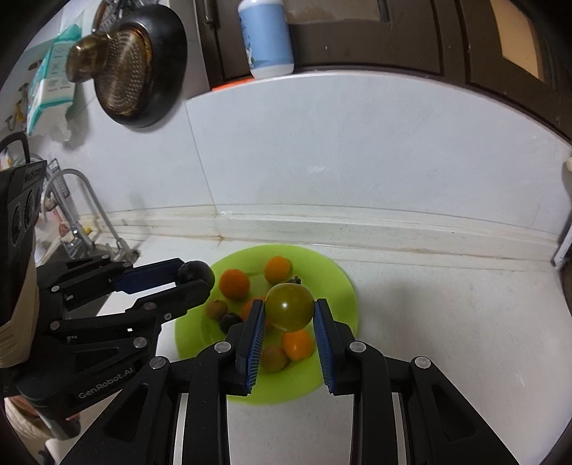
1. narrower than 1 centimeter, the green tomato at 289,306? Yes or no?
no
2. The green plate at 197,331 or the green tomato at 289,306: which one is farther away from the camera?
The green plate.
3. What's the camera depth reading for the dark round fruit at 195,270, in centimeters?
Roughly 14.8 centimeters.
